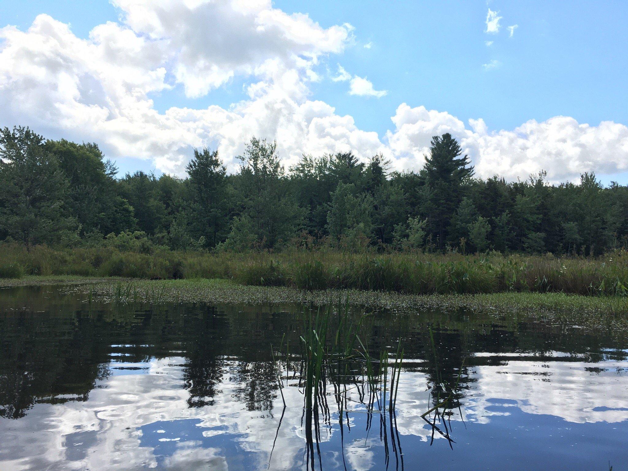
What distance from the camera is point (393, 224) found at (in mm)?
45031

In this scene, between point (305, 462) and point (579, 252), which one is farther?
point (579, 252)

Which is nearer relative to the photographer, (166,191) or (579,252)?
(579,252)

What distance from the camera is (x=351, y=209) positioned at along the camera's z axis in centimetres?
3809

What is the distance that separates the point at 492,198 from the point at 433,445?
46.8m

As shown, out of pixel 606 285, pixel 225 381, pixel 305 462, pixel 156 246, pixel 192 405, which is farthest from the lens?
pixel 156 246

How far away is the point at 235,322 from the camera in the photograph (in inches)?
269

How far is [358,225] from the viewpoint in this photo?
115 ft

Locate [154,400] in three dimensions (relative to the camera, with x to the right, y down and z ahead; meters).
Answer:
(-1.27, 1.30, 3.39)

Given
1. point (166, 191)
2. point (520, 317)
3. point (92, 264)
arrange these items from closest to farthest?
point (520, 317), point (92, 264), point (166, 191)

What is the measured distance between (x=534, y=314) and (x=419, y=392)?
5.39 m

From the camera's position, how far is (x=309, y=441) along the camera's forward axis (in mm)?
2668

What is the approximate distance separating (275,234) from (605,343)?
102ft

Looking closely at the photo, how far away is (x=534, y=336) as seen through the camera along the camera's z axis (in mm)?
6016

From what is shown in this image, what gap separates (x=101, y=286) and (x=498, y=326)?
10749 mm

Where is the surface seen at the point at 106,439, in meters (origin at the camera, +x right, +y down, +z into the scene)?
(-1.29, 1.27, 2.66)

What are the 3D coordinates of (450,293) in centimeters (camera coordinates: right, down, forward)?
(337, 142, 1051)

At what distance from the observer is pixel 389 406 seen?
3.08 metres

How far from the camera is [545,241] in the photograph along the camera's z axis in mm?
46375

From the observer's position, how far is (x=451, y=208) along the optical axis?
44.5m

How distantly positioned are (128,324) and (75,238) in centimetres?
2419

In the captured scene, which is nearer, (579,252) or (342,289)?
(342,289)

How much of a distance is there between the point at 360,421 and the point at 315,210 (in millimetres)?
45432
